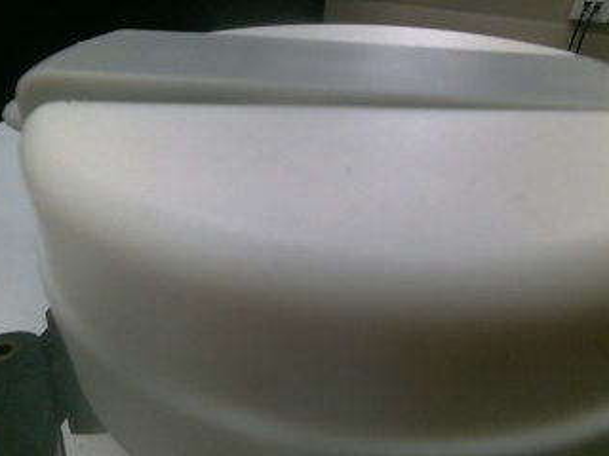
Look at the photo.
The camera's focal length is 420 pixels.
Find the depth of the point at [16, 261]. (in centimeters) 22.2cm
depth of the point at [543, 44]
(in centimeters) 117.4cm
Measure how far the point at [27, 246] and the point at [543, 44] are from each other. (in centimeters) 135.5cm
